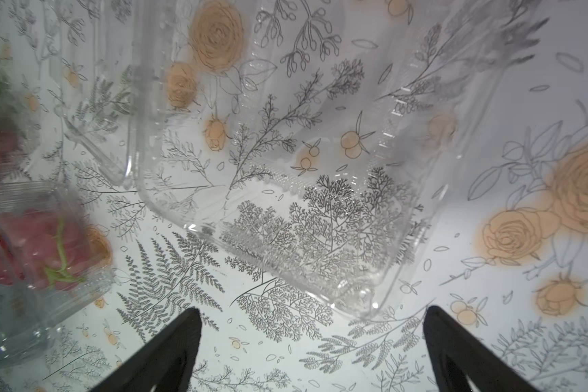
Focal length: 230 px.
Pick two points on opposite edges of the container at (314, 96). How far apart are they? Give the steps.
True span ≈ 22.5 cm
Opposite edges: (137, 150), (464, 150)
Span in the image = 464 - 137 = 327 px
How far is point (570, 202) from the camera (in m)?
0.112
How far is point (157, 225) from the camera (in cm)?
19.2
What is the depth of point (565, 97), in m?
0.105
